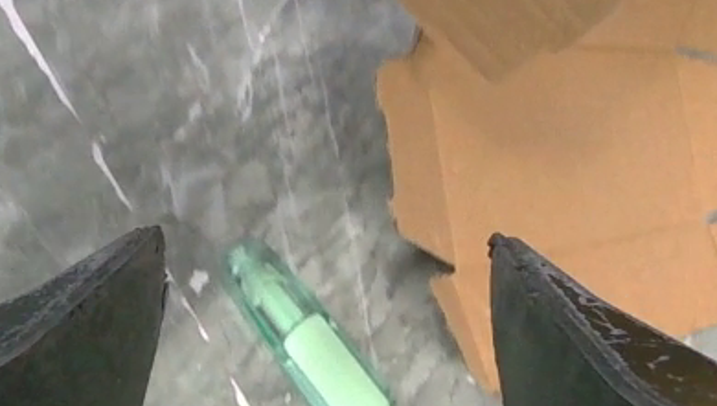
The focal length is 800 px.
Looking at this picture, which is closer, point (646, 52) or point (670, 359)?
point (670, 359)

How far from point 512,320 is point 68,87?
22.0cm

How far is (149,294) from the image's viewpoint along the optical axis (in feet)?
0.463

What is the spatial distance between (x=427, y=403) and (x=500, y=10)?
0.161 meters

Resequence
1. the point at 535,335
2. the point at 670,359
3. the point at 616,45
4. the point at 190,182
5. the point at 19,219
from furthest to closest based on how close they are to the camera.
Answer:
1. the point at 616,45
2. the point at 190,182
3. the point at 19,219
4. the point at 535,335
5. the point at 670,359

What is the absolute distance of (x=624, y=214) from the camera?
0.369m

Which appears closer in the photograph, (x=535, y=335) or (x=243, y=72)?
(x=535, y=335)

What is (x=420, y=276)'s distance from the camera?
33.2 cm

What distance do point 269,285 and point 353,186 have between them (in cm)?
6.1

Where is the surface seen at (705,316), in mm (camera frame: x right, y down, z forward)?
(160, 52, 369)

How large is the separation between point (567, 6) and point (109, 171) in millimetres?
171

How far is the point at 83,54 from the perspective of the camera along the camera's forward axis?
29.7cm

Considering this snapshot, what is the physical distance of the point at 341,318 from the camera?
1.027 feet

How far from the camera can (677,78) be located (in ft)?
1.313

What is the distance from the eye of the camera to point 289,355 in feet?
0.950

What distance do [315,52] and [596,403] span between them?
0.272 m

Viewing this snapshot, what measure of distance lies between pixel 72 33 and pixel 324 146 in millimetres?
108

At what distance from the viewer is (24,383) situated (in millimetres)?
88

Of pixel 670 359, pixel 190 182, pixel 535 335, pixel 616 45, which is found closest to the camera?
pixel 670 359

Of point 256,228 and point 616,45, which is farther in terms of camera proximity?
point 616,45

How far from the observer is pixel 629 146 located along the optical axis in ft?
1.244

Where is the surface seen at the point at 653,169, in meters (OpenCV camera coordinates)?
(0.142, -0.016, 0.383)

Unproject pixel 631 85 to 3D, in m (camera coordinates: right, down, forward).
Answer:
(0.133, -0.058, 0.384)
